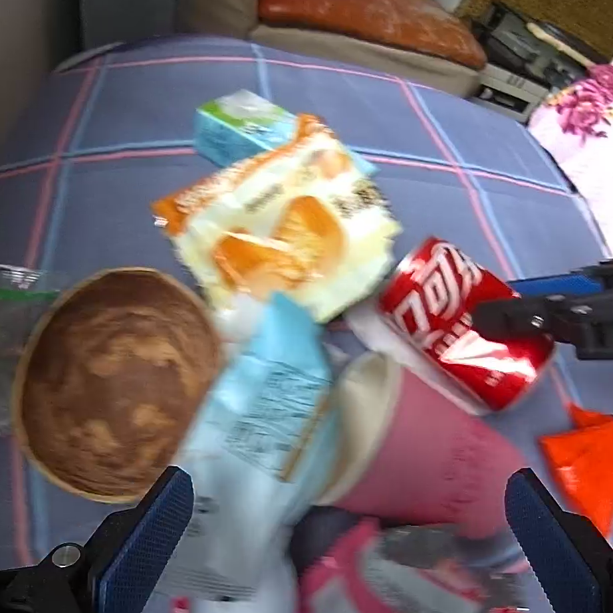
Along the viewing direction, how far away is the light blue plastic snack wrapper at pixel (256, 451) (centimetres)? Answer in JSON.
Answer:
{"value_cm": 14.1}
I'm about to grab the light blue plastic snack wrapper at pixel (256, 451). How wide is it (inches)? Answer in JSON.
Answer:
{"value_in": 2.1}
